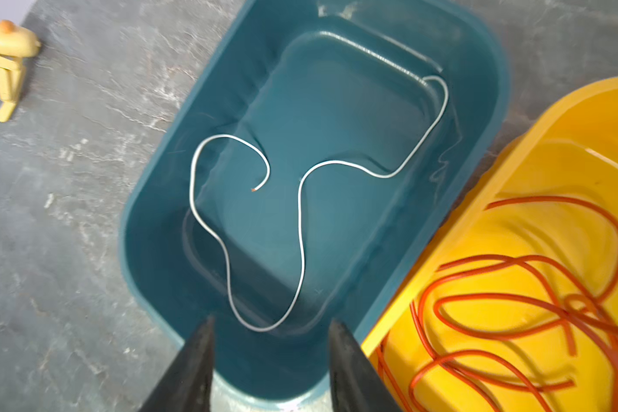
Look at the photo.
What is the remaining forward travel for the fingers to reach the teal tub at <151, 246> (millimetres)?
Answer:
108 millimetres
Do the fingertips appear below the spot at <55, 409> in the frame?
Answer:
no
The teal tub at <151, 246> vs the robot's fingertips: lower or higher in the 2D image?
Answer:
higher
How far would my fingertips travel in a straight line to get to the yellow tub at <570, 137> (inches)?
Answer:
8.9 inches
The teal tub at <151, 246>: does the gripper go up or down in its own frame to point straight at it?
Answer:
down
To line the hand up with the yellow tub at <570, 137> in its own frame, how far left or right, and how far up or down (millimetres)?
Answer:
right 195 millimetres, up 22 millimetres
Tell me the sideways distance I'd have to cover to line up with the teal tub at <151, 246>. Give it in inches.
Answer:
left 3.4 inches
